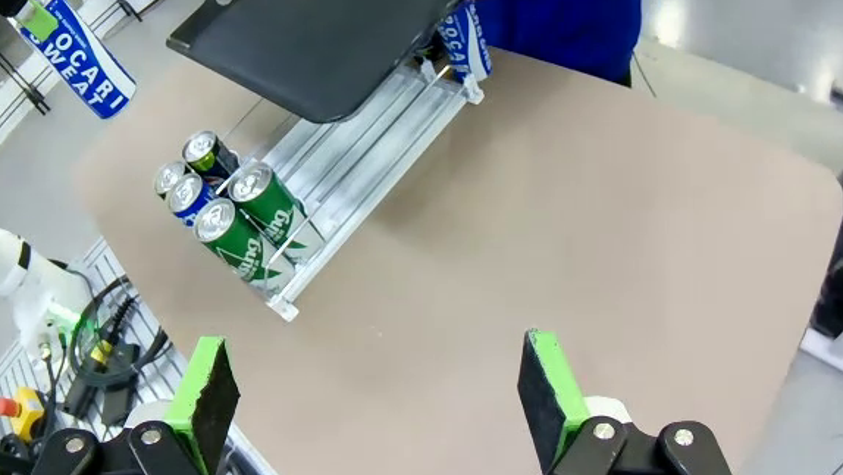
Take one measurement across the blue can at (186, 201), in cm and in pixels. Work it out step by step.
True size ≈ 4.7 cm
Opposite edges: (176, 215), (202, 181)
Size in pixels = sqrt((202 - 176)^2 + (215 - 181)^2) = 43 px
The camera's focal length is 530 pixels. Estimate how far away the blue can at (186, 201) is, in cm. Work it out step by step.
Distance from the camera = focal length * true size / size in pixels = 530 * 4.7 / 43 = 57.9 cm
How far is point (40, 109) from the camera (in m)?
3.550
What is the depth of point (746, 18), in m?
1.705
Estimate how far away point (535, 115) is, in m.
0.640
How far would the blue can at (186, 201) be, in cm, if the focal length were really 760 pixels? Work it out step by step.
Distance from the camera = focal length * true size / size in pixels = 760 * 4.7 / 43 = 83.1 cm
